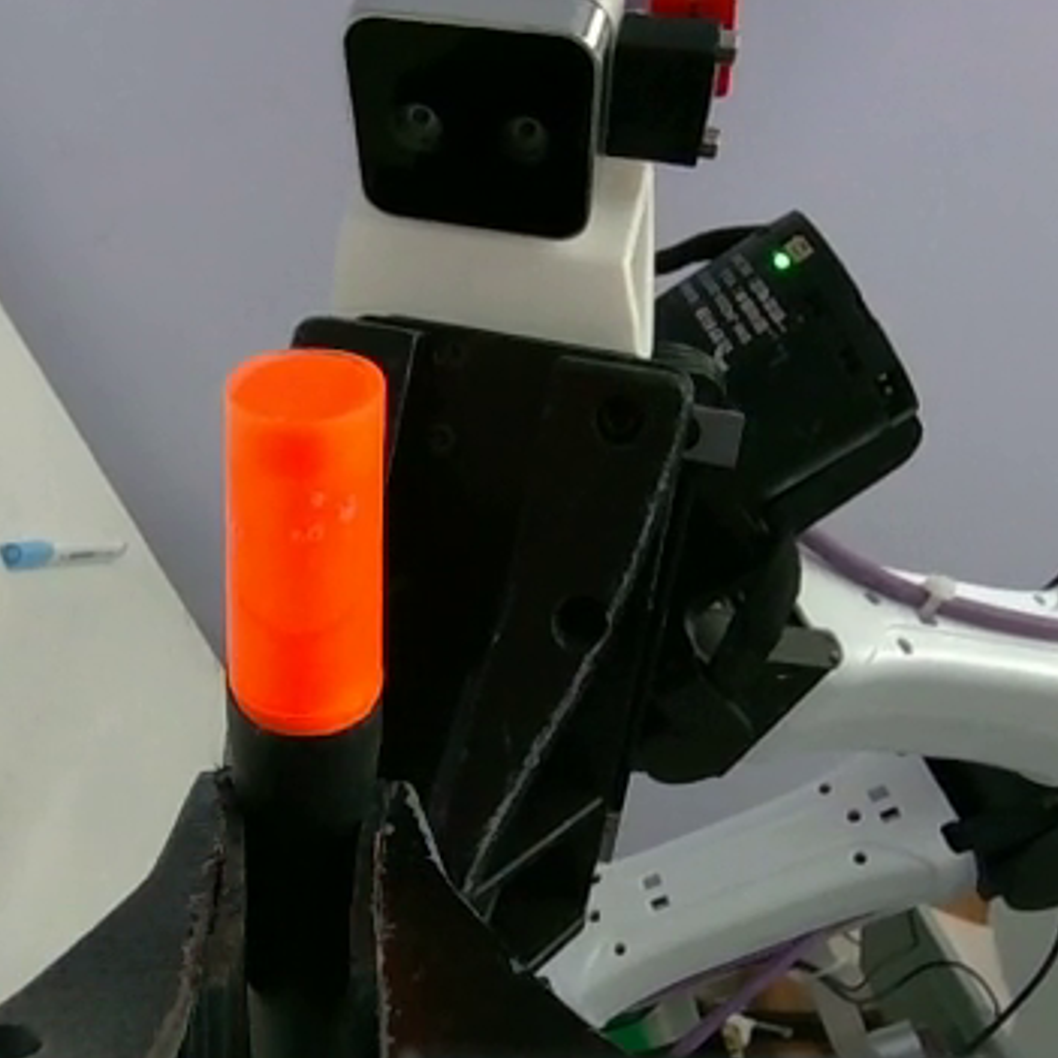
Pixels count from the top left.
estimated width of the orange cap ... 15 mm
physical length of the orange cap ... 38 mm
the orange cap range from camera ... 107 mm
